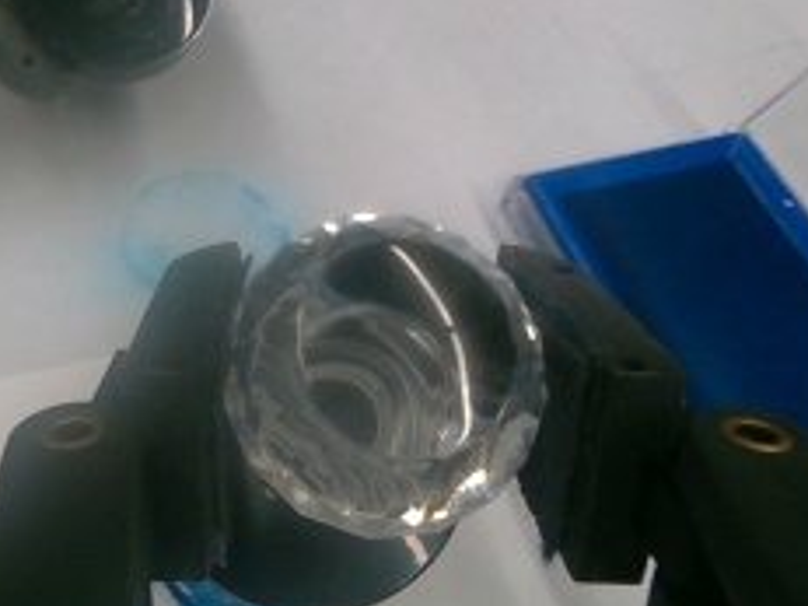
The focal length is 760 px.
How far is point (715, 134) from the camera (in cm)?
27.0
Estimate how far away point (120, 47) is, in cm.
19.9
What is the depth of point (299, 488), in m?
0.078
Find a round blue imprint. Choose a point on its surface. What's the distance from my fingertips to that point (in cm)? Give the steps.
Where the fingertips would meet: at (366, 331), depth ≈ 11.2 cm
Round blue imprint: at (197, 208), depth ≈ 22.6 cm
Forward = object depth - fingertip depth = 22.6 - 11.2 = 11.4 cm
Right of the fingertips ≈ -4.1 cm
Down from the fingertips ≈ -3.0 cm
Distance = √(forward² + right² + down²) = √(11.4² + (-4.1)² + (-3.0)²) = 12.5 cm
